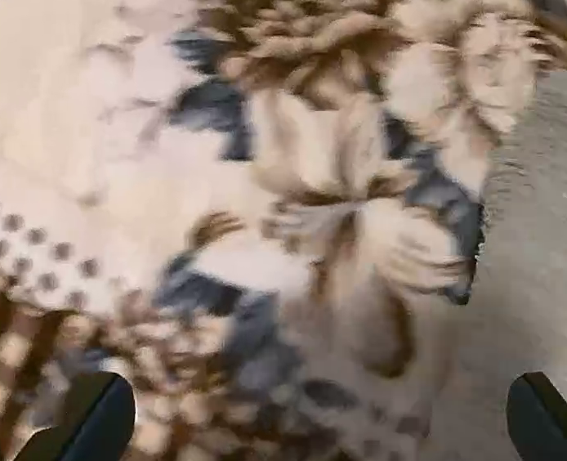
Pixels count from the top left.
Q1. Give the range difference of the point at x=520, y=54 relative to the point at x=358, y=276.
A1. The point at x=520, y=54 is farther by 6.0 centimeters.

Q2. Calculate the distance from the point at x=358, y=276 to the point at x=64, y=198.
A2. Roughly 18.7 centimeters in a straight line.

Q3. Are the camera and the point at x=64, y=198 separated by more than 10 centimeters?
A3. yep

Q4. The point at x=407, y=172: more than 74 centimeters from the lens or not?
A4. nope

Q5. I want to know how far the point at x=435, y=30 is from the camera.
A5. It's roughly 35.2 centimeters from the lens.

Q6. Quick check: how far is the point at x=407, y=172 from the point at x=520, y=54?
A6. I'd say 15.4 centimeters.

